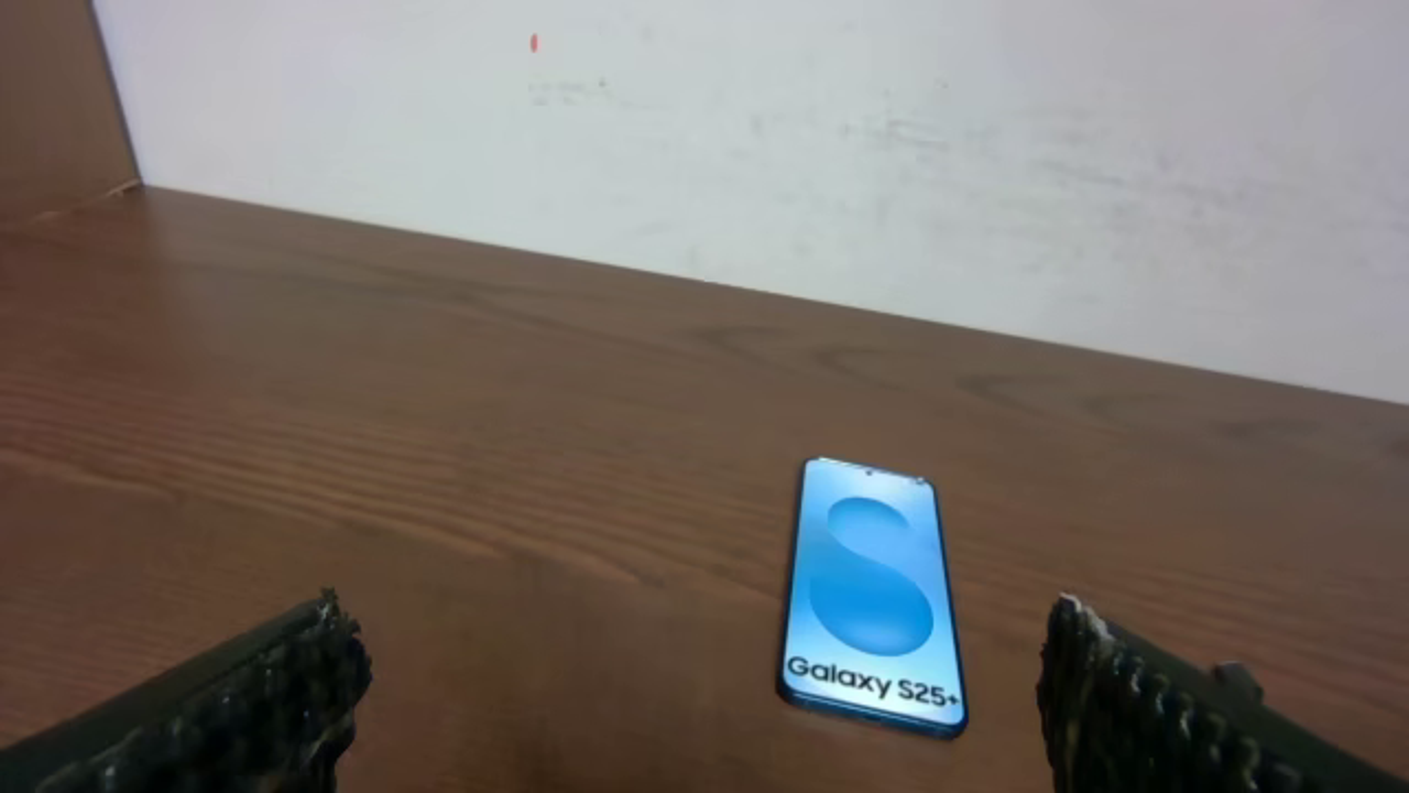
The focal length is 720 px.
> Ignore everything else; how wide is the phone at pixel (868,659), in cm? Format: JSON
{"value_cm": 7.4}
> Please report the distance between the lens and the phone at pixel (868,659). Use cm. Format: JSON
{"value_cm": 29.5}
